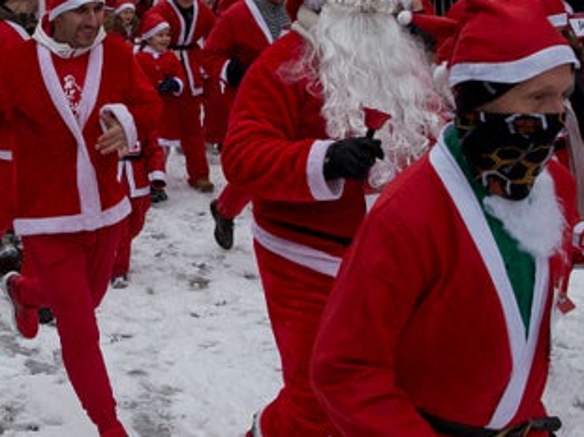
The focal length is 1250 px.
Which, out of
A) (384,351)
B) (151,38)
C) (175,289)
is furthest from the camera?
(151,38)

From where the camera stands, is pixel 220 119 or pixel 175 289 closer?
pixel 175 289

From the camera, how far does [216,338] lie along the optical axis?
23.8 ft

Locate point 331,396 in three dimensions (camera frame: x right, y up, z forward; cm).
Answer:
(9, -39, 274)

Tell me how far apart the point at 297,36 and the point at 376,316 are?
211 cm

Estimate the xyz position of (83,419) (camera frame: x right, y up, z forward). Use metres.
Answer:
(-1.02, -0.98, 6.02)

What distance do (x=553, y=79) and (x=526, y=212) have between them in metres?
0.30

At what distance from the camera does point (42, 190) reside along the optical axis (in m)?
5.31

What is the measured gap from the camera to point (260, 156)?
427 centimetres

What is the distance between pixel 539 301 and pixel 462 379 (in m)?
0.26

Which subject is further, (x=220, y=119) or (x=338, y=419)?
(x=220, y=119)

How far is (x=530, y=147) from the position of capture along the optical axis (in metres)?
2.82

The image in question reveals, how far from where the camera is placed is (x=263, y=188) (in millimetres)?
4277

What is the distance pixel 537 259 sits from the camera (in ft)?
9.37

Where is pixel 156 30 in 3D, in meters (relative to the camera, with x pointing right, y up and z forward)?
(-1.15, 1.60, 10.62)

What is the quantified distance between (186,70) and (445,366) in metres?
8.79

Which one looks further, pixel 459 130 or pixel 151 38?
pixel 151 38

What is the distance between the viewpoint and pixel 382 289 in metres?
2.72

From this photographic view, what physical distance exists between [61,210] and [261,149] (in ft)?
4.50

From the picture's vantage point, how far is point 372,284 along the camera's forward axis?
273cm

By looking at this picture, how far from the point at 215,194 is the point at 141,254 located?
2131 mm

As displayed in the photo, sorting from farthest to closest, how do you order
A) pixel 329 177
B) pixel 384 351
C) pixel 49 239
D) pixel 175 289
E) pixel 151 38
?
pixel 151 38 > pixel 175 289 > pixel 49 239 > pixel 329 177 > pixel 384 351

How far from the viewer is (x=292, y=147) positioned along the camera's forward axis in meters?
4.24
